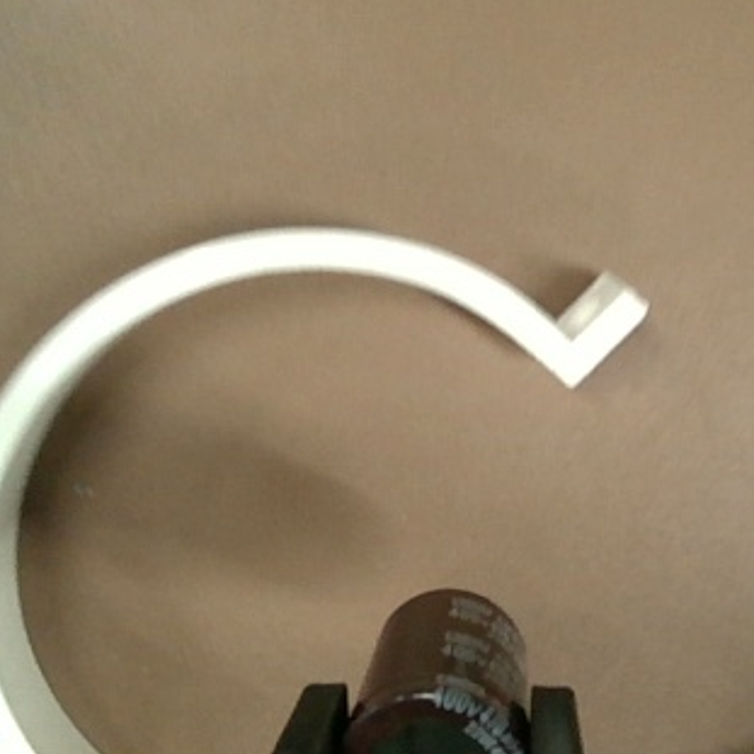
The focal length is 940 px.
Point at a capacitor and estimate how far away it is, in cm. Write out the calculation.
Pixel: (442, 716)
Edges: (347, 727), (527, 727)
Apparent size = 527 - 347 = 180 px
Actual size ≈ 2.7 cm
Depth = focal length · actual size / apparent size = 940 · 2.7 / 180 = 14.1 cm
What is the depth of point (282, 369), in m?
0.223
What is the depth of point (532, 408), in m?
0.236
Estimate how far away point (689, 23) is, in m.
0.225
